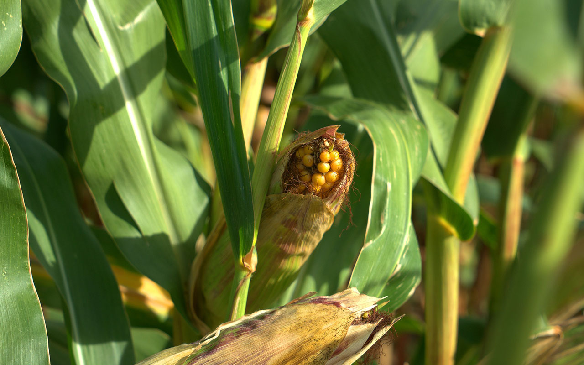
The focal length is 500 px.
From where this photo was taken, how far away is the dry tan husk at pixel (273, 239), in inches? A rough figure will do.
14
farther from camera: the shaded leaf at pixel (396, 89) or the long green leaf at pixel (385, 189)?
shaded leaf
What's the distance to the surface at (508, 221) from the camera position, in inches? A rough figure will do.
24
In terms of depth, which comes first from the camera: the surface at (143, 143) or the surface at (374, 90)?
surface at (143, 143)
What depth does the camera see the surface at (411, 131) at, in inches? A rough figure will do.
17
